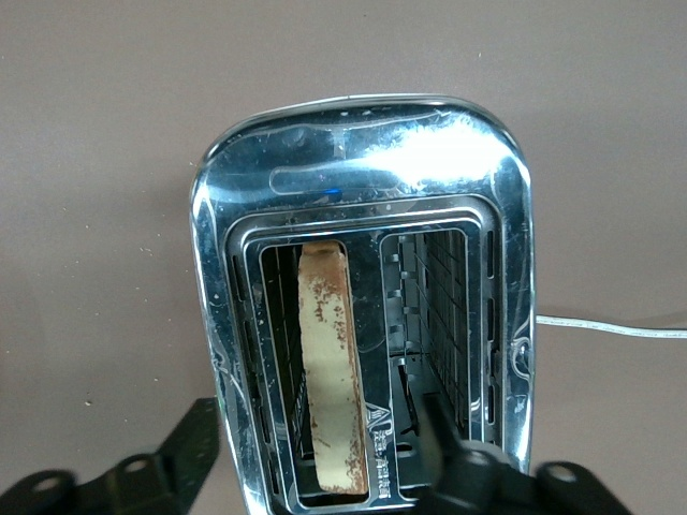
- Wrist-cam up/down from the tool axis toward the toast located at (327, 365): up
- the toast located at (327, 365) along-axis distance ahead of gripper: 0.8 cm
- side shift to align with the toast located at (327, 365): right: 0.4 cm
